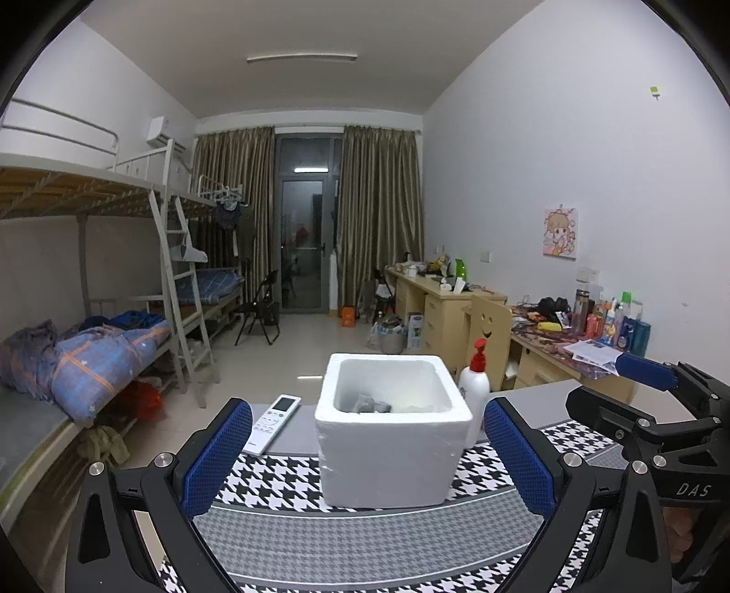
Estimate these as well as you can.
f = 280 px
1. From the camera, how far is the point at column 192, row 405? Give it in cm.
Around 164.1 centimetres
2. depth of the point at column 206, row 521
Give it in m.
Around 0.254 metres
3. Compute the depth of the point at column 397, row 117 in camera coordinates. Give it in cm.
Around 336.4 centimetres
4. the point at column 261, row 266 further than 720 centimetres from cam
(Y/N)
N
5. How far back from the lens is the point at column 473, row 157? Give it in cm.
Around 228.0 centimetres
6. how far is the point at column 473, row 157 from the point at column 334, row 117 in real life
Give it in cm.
Around 220.4 centimetres
